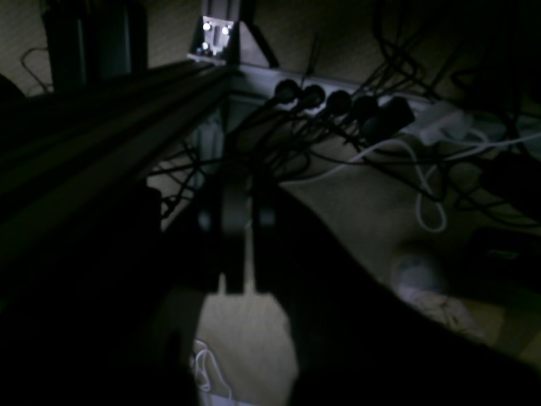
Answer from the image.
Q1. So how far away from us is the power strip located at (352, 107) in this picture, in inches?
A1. 25.5

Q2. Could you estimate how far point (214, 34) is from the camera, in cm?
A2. 61.5

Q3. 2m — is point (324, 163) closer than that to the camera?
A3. yes

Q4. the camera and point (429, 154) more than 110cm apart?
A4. no

